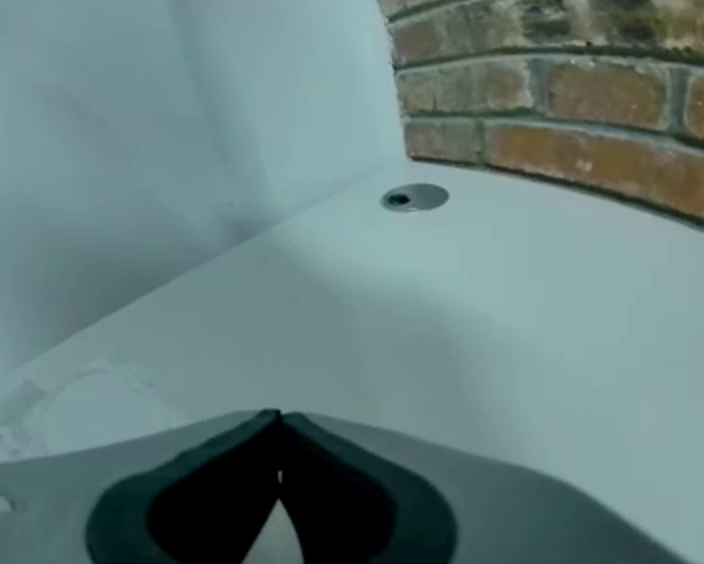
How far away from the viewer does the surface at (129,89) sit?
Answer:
27.7 cm
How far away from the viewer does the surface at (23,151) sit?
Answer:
21.9 cm
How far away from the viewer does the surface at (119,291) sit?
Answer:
37.4 cm
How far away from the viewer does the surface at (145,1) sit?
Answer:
23.6 cm
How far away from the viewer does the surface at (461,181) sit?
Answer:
32.9 cm
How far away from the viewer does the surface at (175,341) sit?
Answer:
20.3 cm
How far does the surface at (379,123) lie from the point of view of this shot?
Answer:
36.9 cm
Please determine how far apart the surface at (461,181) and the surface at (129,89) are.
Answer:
42.6 cm
